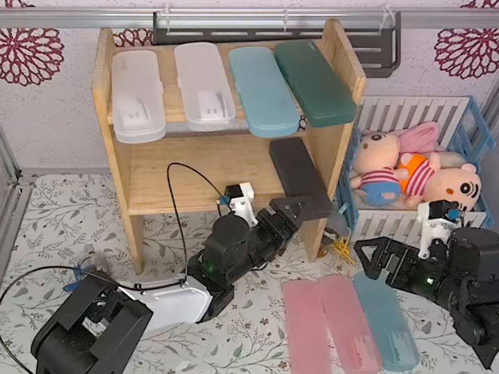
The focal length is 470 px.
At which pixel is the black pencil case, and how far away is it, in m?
(307, 196), 0.837 m
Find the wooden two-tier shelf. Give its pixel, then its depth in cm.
(337, 44), 77.3 cm
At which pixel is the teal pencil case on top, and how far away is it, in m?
(270, 111), 0.703 m
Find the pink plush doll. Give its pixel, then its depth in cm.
(380, 173), 105.4 cm
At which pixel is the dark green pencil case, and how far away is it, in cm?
(323, 100), 71.3 cm
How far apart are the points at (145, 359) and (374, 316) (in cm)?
46.8
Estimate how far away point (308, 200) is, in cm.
83.0
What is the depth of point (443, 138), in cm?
118.2
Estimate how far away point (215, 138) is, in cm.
101.1
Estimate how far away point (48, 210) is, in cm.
116.8
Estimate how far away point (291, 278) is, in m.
1.03
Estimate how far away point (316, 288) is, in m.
1.01
